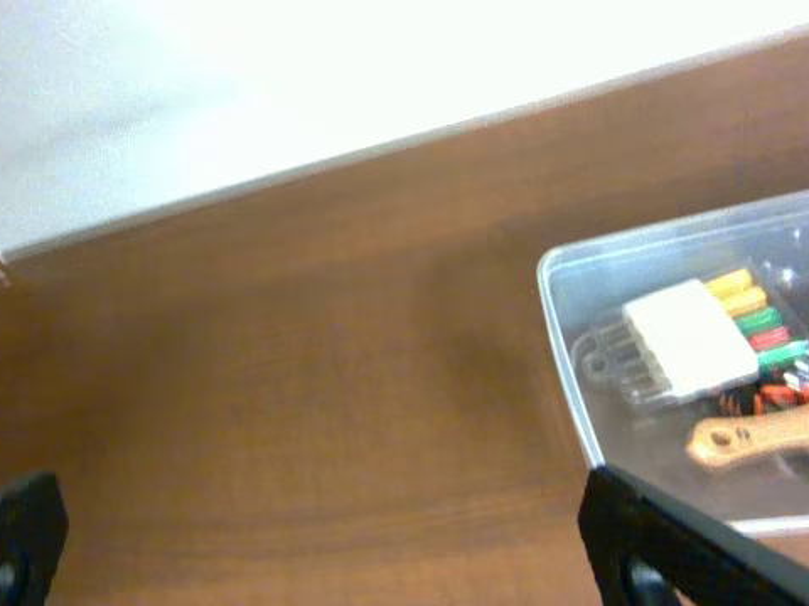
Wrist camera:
- Is the container at (794, 234) left or right of the robot hand?
- From what I can see, right.
- How far must the jaws travel forward to reach the level of the container at (794, 234)?
- The container at (794, 234) is 276 mm ahead.
